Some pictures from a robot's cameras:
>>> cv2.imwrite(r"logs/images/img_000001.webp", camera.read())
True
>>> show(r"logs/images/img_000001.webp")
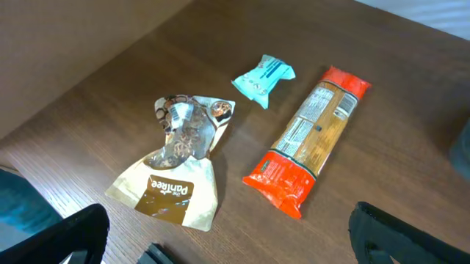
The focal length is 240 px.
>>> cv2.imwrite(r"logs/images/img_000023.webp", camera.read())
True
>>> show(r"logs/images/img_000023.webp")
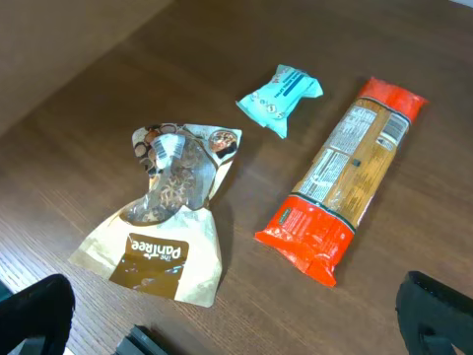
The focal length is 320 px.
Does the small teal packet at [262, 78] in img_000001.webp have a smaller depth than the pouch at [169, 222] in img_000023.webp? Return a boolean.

False

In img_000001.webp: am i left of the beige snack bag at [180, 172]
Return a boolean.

False

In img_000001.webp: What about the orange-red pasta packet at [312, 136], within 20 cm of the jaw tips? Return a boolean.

False

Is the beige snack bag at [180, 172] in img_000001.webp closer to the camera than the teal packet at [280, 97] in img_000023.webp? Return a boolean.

True

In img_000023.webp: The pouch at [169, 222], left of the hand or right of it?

Left

